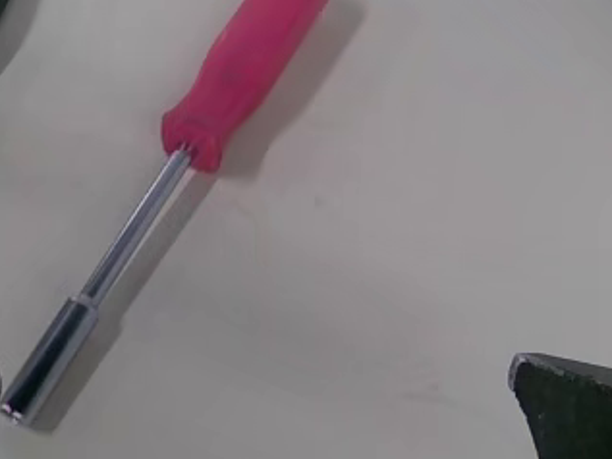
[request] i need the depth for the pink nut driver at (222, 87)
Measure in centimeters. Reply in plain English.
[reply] Looking through the camera, the pink nut driver at (222, 87) is about 20.9 centimeters away.
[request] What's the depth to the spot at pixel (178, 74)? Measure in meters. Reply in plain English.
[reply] The depth of the spot at pixel (178, 74) is 0.227 meters.
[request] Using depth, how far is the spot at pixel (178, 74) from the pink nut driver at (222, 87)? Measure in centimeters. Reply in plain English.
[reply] The 3D distance between the spot at pixel (178, 74) and the pink nut driver at (222, 87) comes to 2.4 centimeters.
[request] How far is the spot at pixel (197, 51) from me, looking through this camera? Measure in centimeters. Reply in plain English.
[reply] Measured from the camera, the spot at pixel (197, 51) is 23.3 centimeters away.
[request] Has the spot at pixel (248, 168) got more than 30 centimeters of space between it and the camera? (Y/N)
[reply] N
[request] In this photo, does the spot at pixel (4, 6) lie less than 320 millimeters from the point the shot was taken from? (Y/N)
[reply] Y
